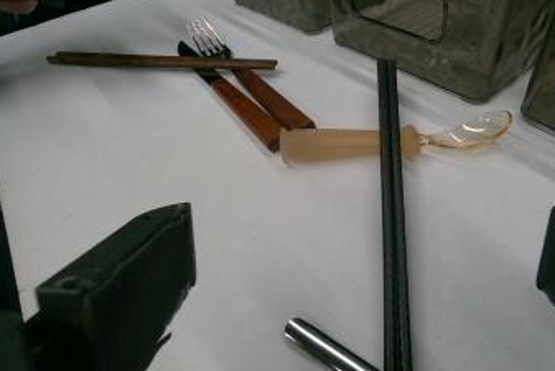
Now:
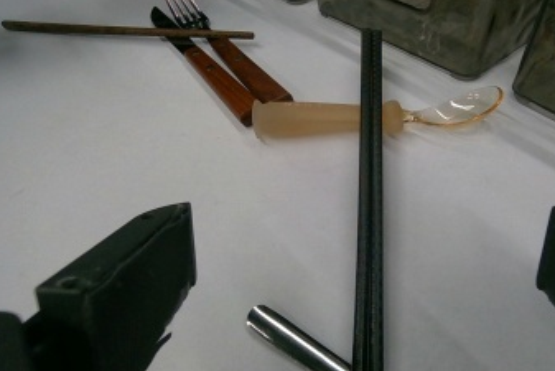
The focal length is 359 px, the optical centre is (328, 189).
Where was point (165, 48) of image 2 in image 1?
[193, 79]
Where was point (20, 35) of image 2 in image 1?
[62, 68]
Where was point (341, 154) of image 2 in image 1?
[363, 176]
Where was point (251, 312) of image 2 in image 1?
[287, 325]
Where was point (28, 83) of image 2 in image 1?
[69, 115]
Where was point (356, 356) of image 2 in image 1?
[387, 364]
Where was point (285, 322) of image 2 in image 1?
[320, 333]
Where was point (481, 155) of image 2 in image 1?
[494, 175]
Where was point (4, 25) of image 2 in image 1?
[48, 59]
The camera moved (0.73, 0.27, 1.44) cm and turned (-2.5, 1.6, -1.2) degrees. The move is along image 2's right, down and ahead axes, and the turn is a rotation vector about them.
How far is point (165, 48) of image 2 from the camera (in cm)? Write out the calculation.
Same point in image 1: (193, 79)
Lens distortion: small
Without the rotation = (193, 79) rotated by (2.5, -1.6, 1.2) degrees = (182, 57)
Disparity in x = 182 - 165 = 17 px
Pixels from centre = 182 - 328 = -146 px
Depth = (focal length * move right - pixels from centre * move ahead) / disparity = (359 * 0.73 - (-146) * 1.44) / 17 = (262.07 - (-210.24)) / 17 = 472.31 / 17 = 27.8 cm
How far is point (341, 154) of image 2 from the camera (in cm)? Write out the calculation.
Same point in image 1: (363, 176)
Lens distortion: small
Without the rotation = (363, 176) rotated by (2.5, -1.6, 1.2) degrees = (353, 161)
Disparity in x = 353 - 341 = 12 px
Pixels from centre = 353 - 328 = 25 px
Depth = (focal length * move right - pixels from centre * move ahead) / disparity = (359 * 0.73 - 25 * 1.44) / 12 = (262.07 - 36) / 12 = 226.07 / 12 = 18.8 cm
